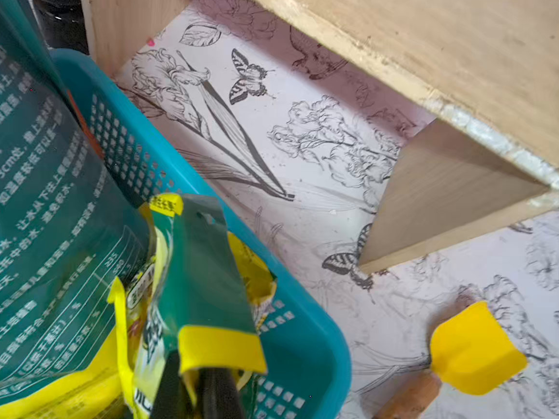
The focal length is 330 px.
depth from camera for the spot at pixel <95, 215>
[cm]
Close to 17.1 cm.
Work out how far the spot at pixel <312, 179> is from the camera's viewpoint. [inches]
Approximately 17.2 in.
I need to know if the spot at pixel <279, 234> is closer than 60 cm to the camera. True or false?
True.
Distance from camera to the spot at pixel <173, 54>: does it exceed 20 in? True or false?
False.
